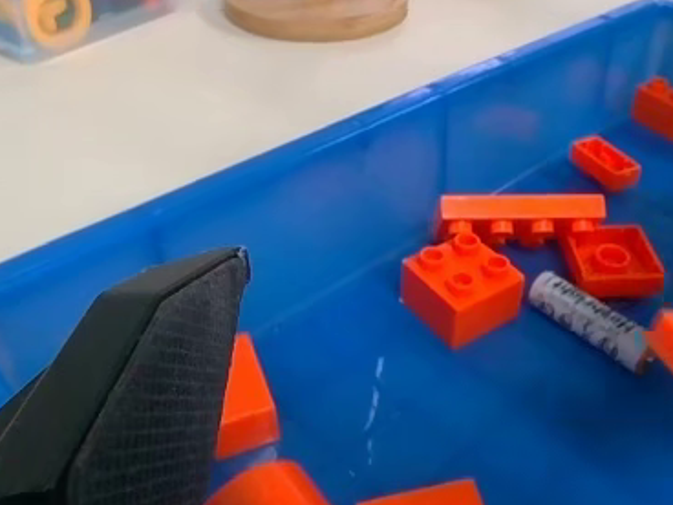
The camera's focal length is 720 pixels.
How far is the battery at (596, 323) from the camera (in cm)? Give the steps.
Real size ~ 4.7 cm
Opposite edges: (532, 282), (649, 357)
Apparent size = sqrt((649 - 532)**2 + (357 - 282)**2) = 139 px
Depth = focal length * real size / apparent size = 720 * 4.7 / 139 = 24.3 cm
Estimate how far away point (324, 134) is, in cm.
23.7
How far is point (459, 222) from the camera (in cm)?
26.5
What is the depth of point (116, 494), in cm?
6.2
